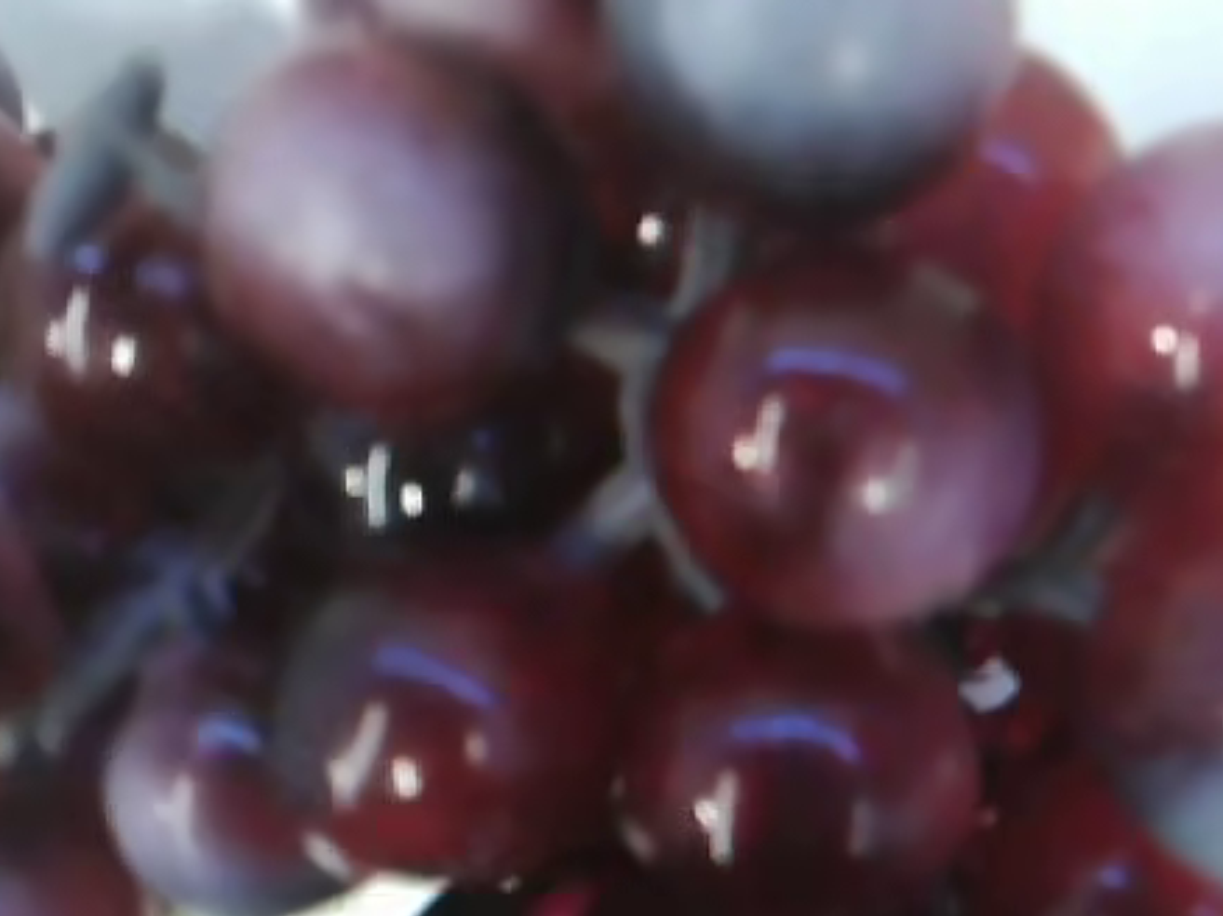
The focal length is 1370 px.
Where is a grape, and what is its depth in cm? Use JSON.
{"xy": [808, 559], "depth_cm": 8.3}
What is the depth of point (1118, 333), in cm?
8.8
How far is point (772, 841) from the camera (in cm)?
8.6
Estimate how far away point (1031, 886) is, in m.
0.093
